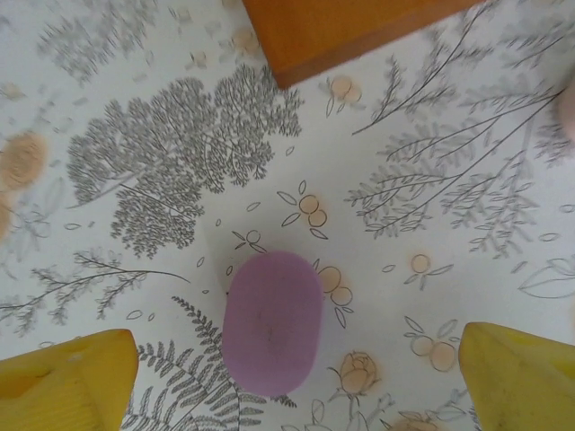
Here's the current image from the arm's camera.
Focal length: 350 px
Q: How long is the lilac charging case at (272, 321), measured along its longest visible side? No need to be exact.
A: 6 centimeters
Q: Let's figure out how wide the lilac charging case at (272, 321) is. No need to be exact.
A: 4 centimeters
Q: Work out how far the lilac charging case at (272, 321) is from the camera's viewpoint. No need to be exact.
A: 14 centimeters
